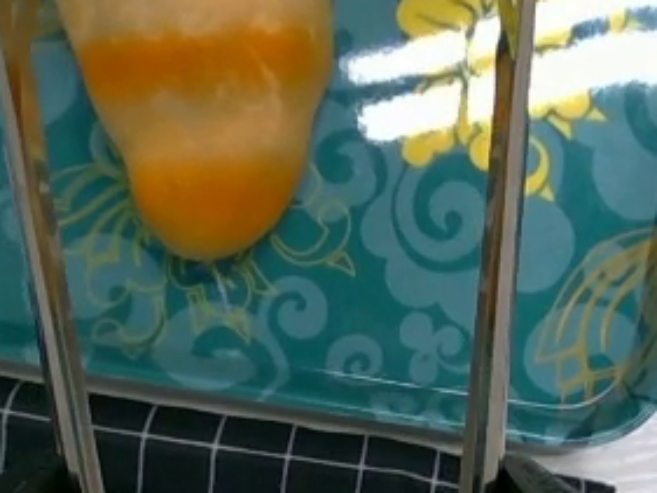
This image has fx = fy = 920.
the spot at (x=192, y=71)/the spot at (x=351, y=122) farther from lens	the spot at (x=351, y=122)
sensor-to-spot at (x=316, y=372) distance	218 millimetres
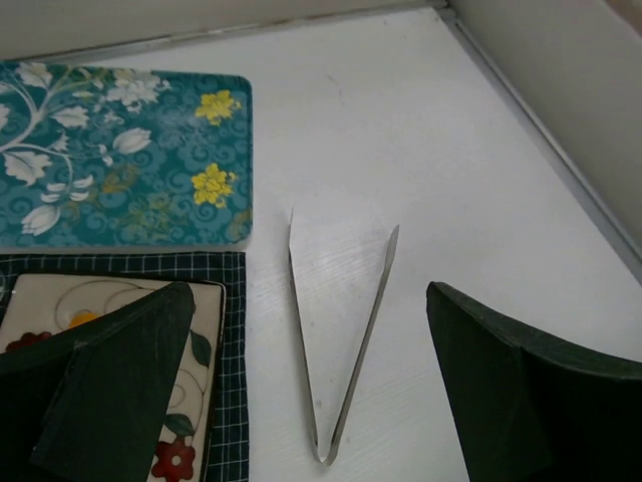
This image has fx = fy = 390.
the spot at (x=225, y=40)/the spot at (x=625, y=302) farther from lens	the spot at (x=225, y=40)
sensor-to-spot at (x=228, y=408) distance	388 millimetres
